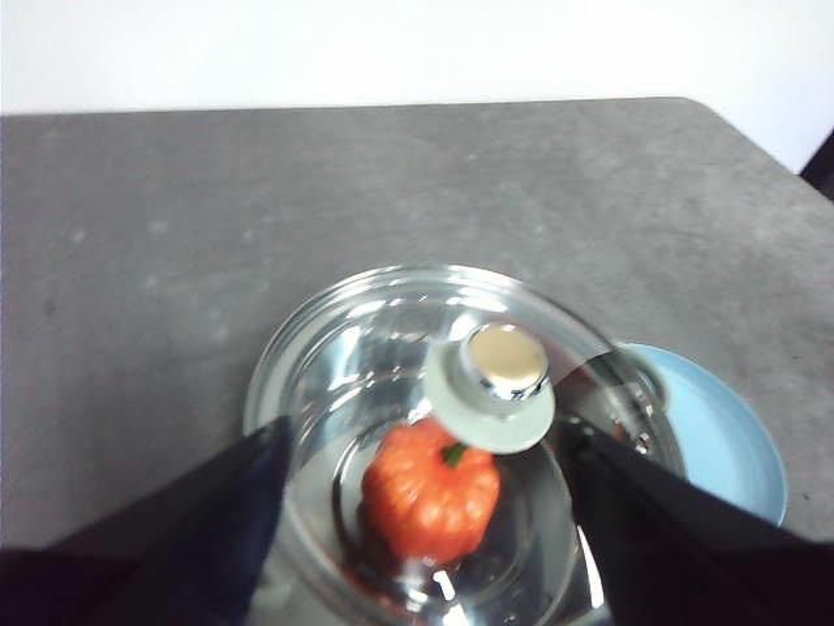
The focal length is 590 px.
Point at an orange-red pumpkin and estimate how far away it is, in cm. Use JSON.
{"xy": [429, 489], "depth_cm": 33.0}
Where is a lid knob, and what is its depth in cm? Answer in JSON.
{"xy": [493, 384], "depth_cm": 27.6}
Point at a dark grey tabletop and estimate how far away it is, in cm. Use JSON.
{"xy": [261, 223], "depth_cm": 59.8}
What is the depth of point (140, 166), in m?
0.615
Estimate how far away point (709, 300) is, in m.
0.675
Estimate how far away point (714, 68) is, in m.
1.027
